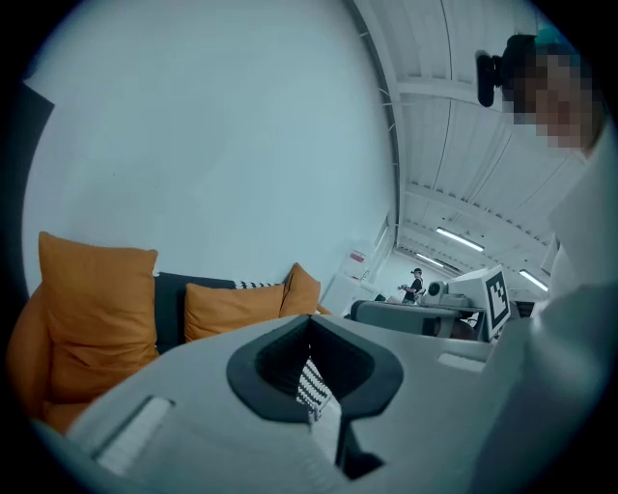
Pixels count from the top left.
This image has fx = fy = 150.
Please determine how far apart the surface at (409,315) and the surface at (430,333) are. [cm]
2.6 cm
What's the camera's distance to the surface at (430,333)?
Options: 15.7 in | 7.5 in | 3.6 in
3.6 in
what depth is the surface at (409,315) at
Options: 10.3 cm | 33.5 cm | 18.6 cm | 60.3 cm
10.3 cm
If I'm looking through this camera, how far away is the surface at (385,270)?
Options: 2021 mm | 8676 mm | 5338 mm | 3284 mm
5338 mm
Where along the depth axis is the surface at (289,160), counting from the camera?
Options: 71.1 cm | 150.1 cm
71.1 cm
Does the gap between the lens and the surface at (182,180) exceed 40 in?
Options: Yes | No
No
